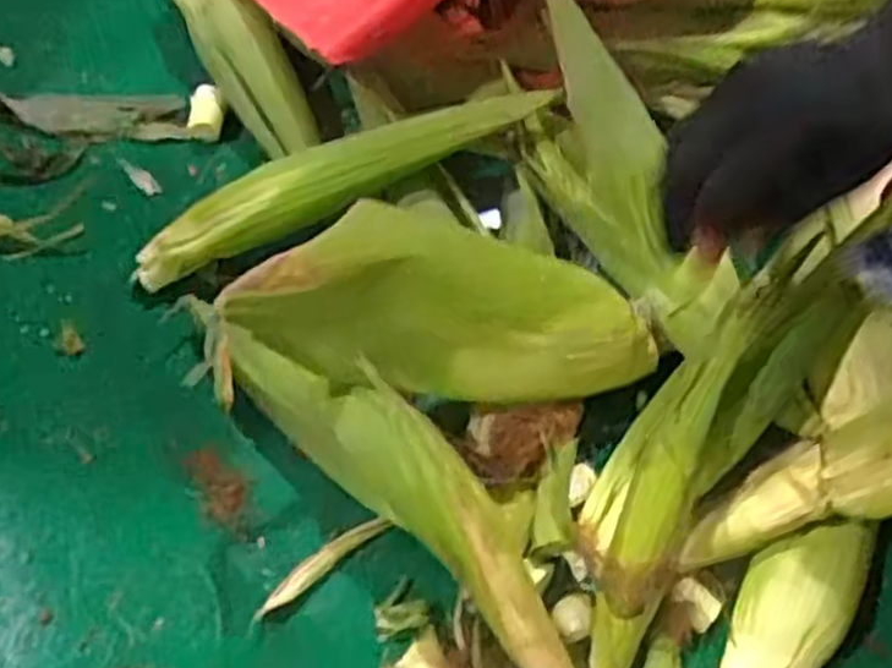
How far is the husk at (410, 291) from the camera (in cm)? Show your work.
Edges: (218, 299), (657, 360)
Real size ≈ 22.2 cm
Apparent size = √((657 - 218)² + (360 - 299)²) = 443 px
Focal length ≈ 930 px
Distance = focal length × real size / apparent size = 930 × 22.2 / 443 = 46.6 cm
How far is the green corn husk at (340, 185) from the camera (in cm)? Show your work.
Edges: (133, 278), (545, 92)
Real size ≈ 26.1 cm
Apparent size = √((545 - 133)² + (278 - 92)²) = 452 px
Distance = focal length × real size / apparent size = 930 × 26.1 / 452 = 53.7 cm
